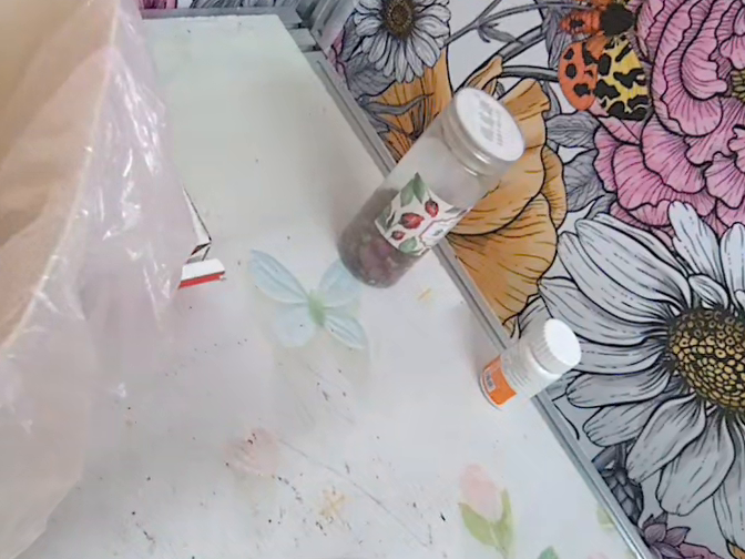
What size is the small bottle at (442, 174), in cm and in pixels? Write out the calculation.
Physical size ≈ 17.7 cm
Edge pixels: (352, 274), (504, 108)
Size in pixels = √((504 - 352)² + (274 - 108)²) = 225 px
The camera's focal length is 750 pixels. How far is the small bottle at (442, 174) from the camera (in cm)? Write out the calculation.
Distance from the camera = focal length × physical size / size in pixels = 750 × 17.7 / 225 = 59.0 cm
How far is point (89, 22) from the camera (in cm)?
24.7
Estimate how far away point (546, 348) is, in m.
0.612
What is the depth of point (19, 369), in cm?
17.4
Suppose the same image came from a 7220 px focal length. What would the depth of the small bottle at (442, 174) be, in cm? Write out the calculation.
Distance from the camera = focal length × physical size / size in pixels = 7220 × 17.7 / 225 = 568.0 cm
